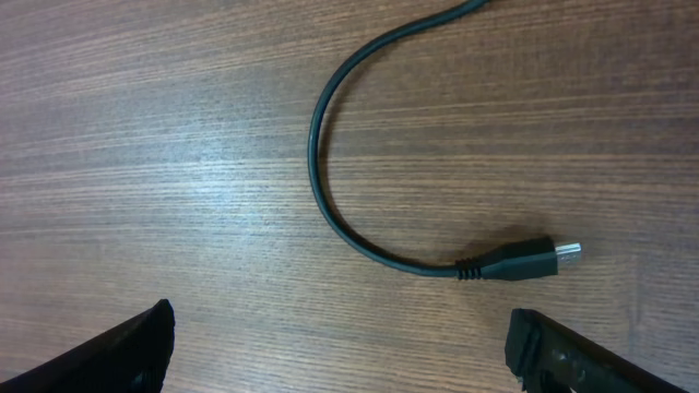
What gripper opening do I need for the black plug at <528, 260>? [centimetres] 1.6 centimetres.
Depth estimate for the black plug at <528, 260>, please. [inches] 6.0 inches.
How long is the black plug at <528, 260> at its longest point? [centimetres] 5.4 centimetres.
